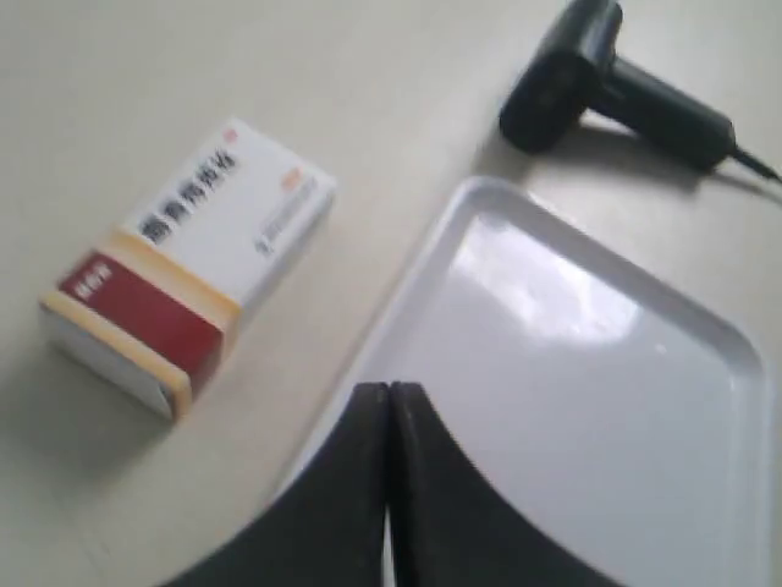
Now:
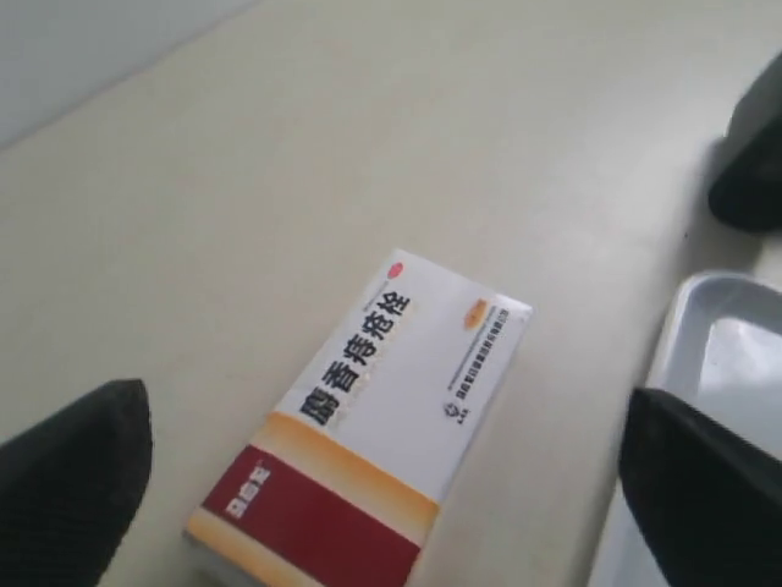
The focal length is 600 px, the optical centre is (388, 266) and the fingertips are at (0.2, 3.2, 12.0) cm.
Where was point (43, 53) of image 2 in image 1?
out of view
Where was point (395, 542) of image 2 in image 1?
[205, 326]
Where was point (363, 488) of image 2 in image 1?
[186, 288]
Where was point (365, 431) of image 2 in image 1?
[192, 252]
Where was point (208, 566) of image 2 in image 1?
[59, 335]
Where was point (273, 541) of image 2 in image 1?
[110, 314]
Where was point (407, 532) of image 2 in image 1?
[215, 322]
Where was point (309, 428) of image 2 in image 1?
[144, 243]
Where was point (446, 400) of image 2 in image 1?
[257, 239]
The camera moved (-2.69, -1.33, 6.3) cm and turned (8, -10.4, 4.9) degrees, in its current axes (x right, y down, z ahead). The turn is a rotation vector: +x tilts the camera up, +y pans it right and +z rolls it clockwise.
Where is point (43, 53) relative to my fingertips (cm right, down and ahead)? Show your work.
In image 1: out of view, so can't triangulate
Depth ≈ 27.8 cm
Right of the camera ≈ -15.8 cm
Down from the camera ≈ -9.7 cm
Offset = (right, down, depth) − fingertips = (-15.8, -9.7, 27.8) − (0.2, 3.2, 12.0) = (-16.0, -12.9, 15.8) cm
Would the fingertips close on that exact spot? no
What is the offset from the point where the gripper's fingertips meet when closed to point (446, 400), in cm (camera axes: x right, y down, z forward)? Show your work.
In image 1: (257, 239)
Lens distortion: small
With the camera's turn undone = (257, 239) rotated by (-8, 10.4, -4.9) degrees = (369, 329)
Parallax in x = 369 − 446 = -77 px
Pixels from centre = 369 − 388 = -19 px
Depth = (focal length × move right − pixels from centre × move ahead) ÷ parallax = (600 × (-2.69) − (-19) × 6.3) ÷ (-77) = (-1614 − (-119.7)) ÷ (-77) = -1494.3 ÷ (-77) = 19.4 cm
Right of the camera = (x − centre x) × depth ÷ focal length = (446 − 388) × 19.4 ÷ 600 = 1.9 cm
Down from the camera = (y − centre y) × depth ÷ focal length = (400 − 266) × 19.4 ÷ 600 = 4.3 cm
Offset = (right, down, depth) − fingertips = (1.9, 4.3, 19.4) − (0.2, 3.2, 12.0) = (1.7, 1.1, 7.4) cm
Would the fingertips close on that exact spot? no
